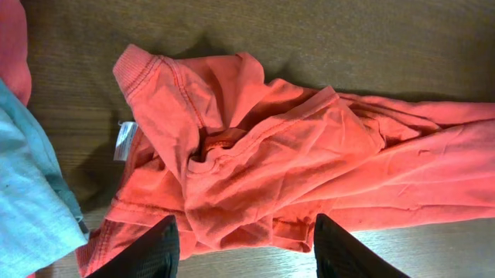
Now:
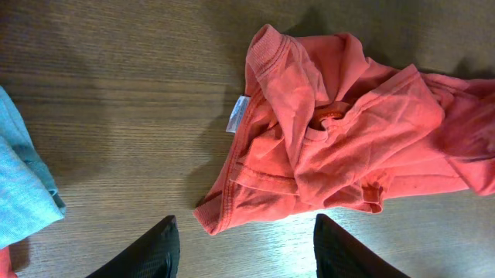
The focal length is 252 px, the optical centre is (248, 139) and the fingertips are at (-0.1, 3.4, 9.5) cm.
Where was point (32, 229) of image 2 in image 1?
[58, 255]
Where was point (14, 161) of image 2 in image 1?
[48, 191]
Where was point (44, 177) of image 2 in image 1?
[72, 205]
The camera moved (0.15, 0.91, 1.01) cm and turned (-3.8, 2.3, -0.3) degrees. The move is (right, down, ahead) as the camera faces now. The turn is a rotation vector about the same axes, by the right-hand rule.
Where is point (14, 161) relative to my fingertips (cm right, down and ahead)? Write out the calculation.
Match in image 1: (48, 191)
Lens distortion: small
Without the rotation = (48, 191) rotated by (3.8, -2.3, 0.3) degrees = (33, 174)
Disparity in x = 33 - 14 = 19 px
Pixels from centre = 33 - 248 = -215 px
Depth = (focal length × move right - pixels from centre × move ahead) / disparity = (252 × 0.15 - (-215) × 1.01) / 19 = (37.8 - (-217.15)) / 19 = 254.95 / 19 = 13.4 cm
Right of the camera ≈ -12.6 cm
Down from the camera ≈ 1.1 cm
From the fingertips = (right, down, depth) - fingertips = (-12.6, 1.1, 13.4) - (-0.1, 3.4, 9.5) = (-12.5, -2.3, 3.9) cm
Between the fingers? no
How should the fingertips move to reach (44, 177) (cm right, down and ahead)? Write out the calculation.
Match in image 1: (72, 205)
Lens distortion: small
Without the rotation = (72, 205) rotated by (3.8, -2.3, 0.3) degrees = (59, 188)
Disparity in x = 59 - 44 = 15 px
Pixels from centre = 59 - 248 = -189 px
Depth = (focal length × move right - pixels from centre × move ahead) / disparity = (252 × 0.15 - (-189) × 1.01) / 15 = (37.8 - (-190.89)) / 15 = 228.69 / 15 = 15.2 cm
Right of the camera ≈ -12.5 cm
Down from the camera ≈ 2.4 cm
From the fingertips = (right, down, depth) - fingertips = (-12.5, 2.4, 15.2) - (-0.1, 3.4, 9.5) = (-12.4, -1.0, 5.7) cm
Between the fingers? no
